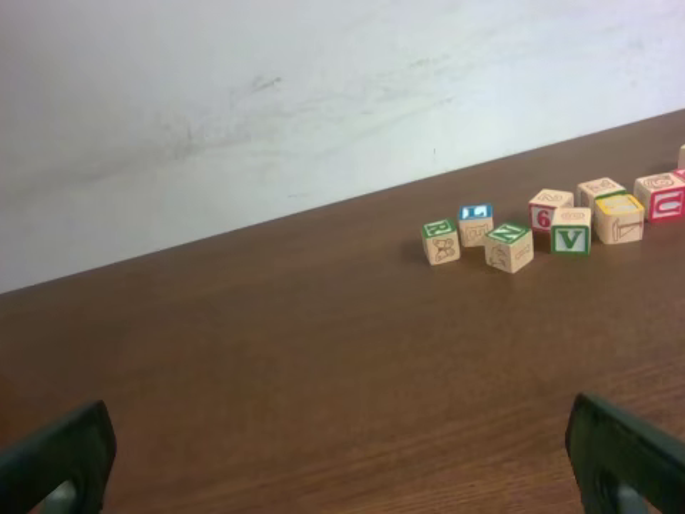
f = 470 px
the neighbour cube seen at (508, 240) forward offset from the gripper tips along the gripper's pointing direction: 289 millimetres
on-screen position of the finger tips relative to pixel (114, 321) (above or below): below
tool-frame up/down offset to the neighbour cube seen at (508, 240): 87 millimetres down
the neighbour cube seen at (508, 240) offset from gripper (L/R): 140 millimetres to the right
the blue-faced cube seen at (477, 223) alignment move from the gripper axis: 126 millimetres to the right, 91 millimetres down
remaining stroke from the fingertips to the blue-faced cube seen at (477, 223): 336 millimetres
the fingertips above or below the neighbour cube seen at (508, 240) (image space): below
